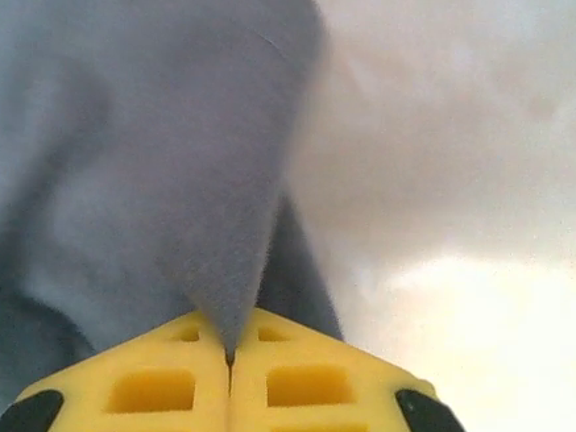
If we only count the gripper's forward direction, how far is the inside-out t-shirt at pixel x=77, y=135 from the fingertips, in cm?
Approx. 5.3 cm.
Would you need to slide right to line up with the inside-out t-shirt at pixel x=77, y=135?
no
